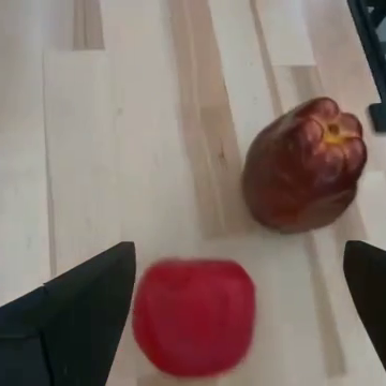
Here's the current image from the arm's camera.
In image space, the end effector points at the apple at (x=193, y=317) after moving down.
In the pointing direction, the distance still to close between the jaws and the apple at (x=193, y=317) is 42 mm.
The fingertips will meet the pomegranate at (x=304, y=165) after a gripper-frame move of 38 mm right, 7 mm up and 86 mm forward.
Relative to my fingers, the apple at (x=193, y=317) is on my left.
